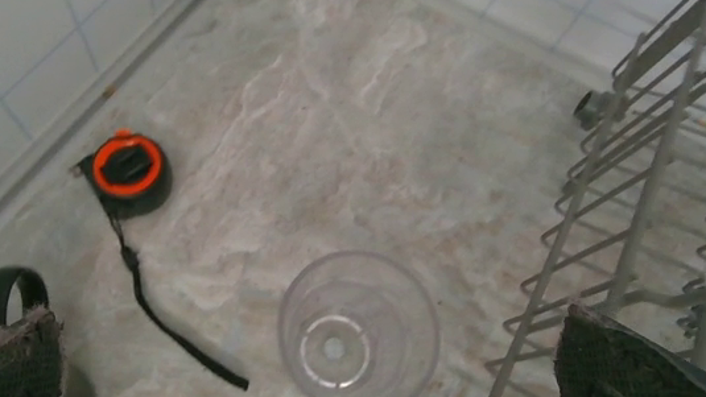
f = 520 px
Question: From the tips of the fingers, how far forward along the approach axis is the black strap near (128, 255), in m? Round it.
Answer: Around 0.21 m to go.

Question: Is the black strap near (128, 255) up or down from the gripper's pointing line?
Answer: In the gripper's frame, pointing straight at the black strap near (128, 255) requires the gripper to move down.

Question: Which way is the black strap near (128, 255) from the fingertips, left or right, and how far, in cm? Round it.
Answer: From here, 12 cm left.

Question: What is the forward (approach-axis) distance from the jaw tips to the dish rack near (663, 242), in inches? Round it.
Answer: Around 10 in forward.

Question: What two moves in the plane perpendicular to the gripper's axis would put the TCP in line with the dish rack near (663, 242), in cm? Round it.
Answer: The in-plane displacement from the gripper axis to the dish rack near (663, 242) amounts to 27 cm right and 16 cm down.

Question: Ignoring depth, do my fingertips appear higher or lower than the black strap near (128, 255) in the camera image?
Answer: The fingertips are lower in the camera image.

